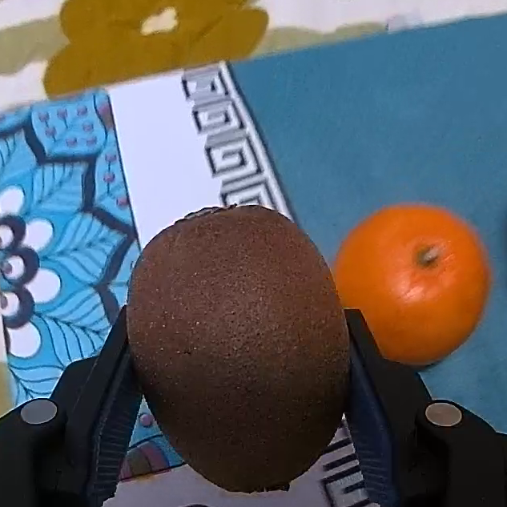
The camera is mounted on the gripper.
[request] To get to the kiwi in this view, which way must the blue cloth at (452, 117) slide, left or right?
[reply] Left
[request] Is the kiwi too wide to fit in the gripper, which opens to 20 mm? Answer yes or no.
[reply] Yes
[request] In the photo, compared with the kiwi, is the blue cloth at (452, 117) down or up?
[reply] Up
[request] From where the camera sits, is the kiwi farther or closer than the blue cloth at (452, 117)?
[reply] Closer
